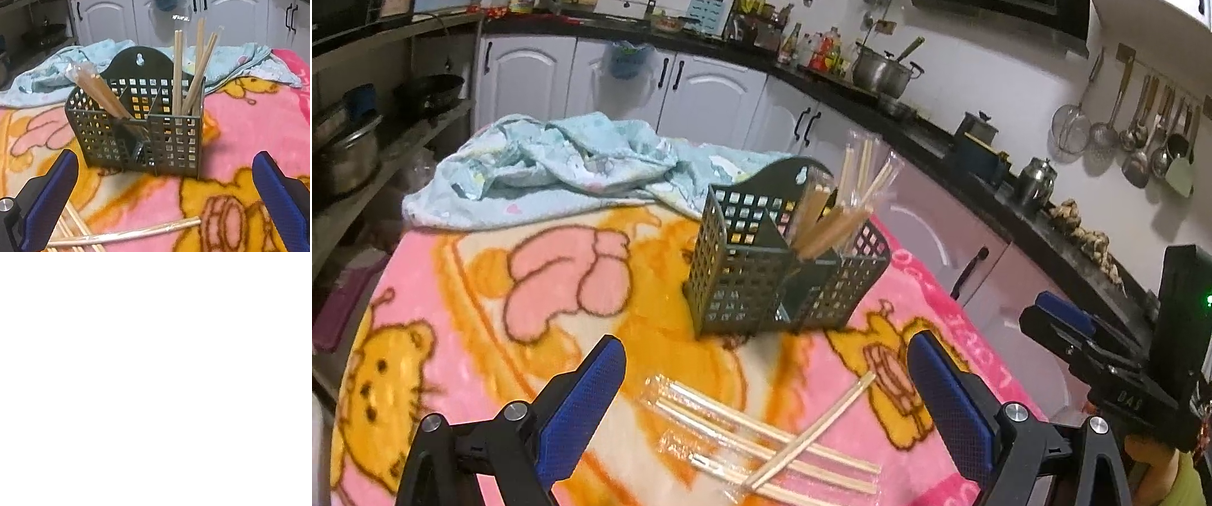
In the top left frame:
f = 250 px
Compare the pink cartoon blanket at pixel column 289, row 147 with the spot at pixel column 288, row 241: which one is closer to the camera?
The spot at pixel column 288, row 241.
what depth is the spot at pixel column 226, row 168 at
0.341 m.
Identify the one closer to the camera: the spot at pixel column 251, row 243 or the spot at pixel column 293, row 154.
The spot at pixel column 251, row 243.
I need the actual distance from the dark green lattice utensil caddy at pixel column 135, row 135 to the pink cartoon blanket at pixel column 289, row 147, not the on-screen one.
0.236 m.
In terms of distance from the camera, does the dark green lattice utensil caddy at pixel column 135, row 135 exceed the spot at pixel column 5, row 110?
No.
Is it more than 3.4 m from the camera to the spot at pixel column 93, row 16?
No.
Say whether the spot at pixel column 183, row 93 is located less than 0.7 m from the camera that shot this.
Yes.
